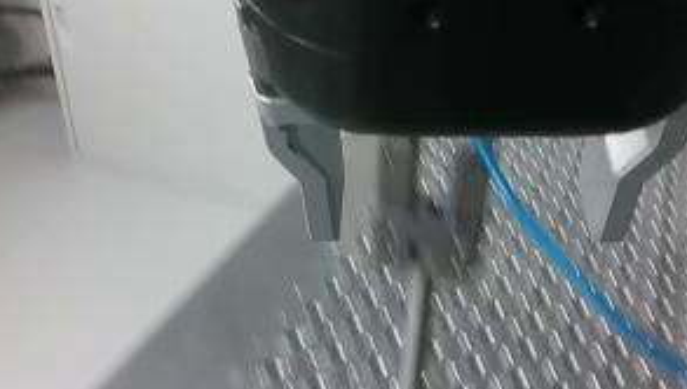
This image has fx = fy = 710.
1. How far is the spot at (177, 284) from me, looking through this camera?
143.7 cm
2. Would the thin metal post at pixel (413, 350) be farther from the viewpoint than the spot at (12, 301)? Reply YES or NO.
NO
3. For the log: distance between the small clip at pixel (423, 235) and the spot at (566, 324)?
17.5 cm
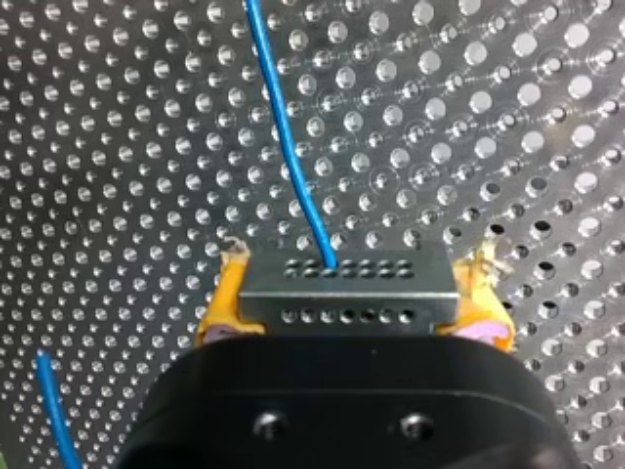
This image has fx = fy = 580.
4. How far is the spot at (225, 151) from me, looking through this camera?
31.5 cm
5. Would the grey connector at pixel (350, 298) be farther from the viewpoint than the perforated table at pixel (620, 147)? Reply YES or NO.
NO
6. For the log: distance between the perforated table at pixel (620, 147) and the grey connector at pixel (350, 298)?
17.9 cm
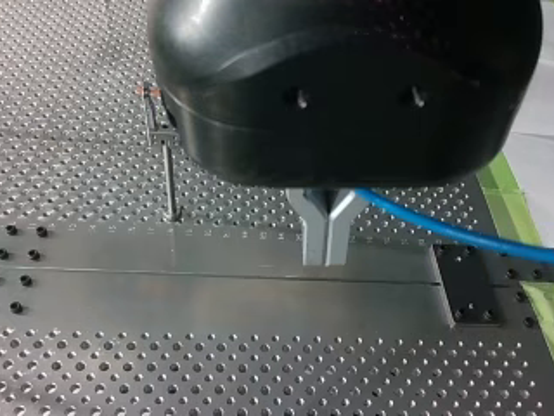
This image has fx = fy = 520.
7. How far is the spot at (487, 396) from me, looking through this camera?
47.7 cm
8. Would the spot at (535, 169) be farther from the viewpoint than the spot at (113, 32)? Reply YES or NO.
NO
9. For the log: distance between the spot at (225, 285) and the spot at (307, 340)?
9.9 cm
